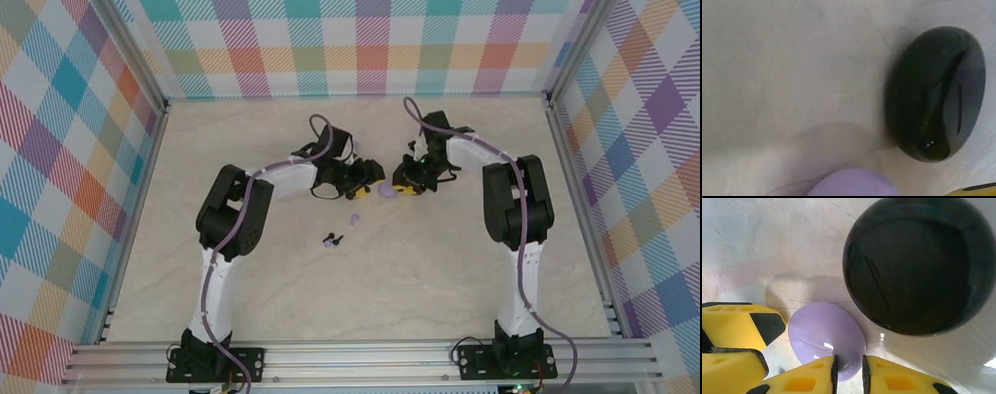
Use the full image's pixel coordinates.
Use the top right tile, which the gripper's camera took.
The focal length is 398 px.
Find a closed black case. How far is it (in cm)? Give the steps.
Location: (935, 93)
Edges: (915, 159), (953, 26)
Span in pixels = √((953 − 915)² + (159 − 26)²) = 138 px
Real span ≈ 4.7 cm
Distance = focal length × real span ÷ span in pixels = 398 × 4.7 ÷ 138 = 13.6 cm
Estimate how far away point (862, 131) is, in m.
0.135
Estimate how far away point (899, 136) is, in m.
0.138
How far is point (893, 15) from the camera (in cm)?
13.2
